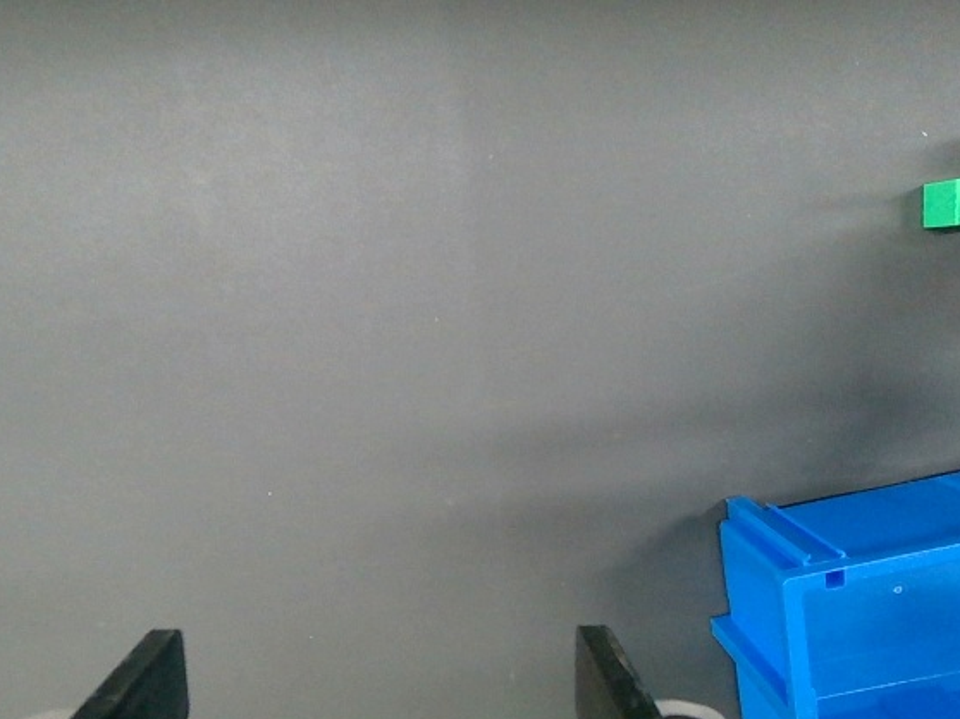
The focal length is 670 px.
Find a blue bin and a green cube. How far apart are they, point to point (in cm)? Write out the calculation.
Blue bin: pixel (845, 626), depth ≈ 62.2 cm
Green cube: pixel (945, 205), depth ≈ 52.2 cm
Gap in the image plane ≈ 36.5 cm
Depth gap = 62.2 - 52.2 = 10.0 cm
Total distance = √(gap in the image plane² + depth gap²) = √(36.5² + 10.0²) = 37.8 cm
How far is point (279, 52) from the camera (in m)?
0.51
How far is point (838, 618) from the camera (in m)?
0.62
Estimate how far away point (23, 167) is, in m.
0.53
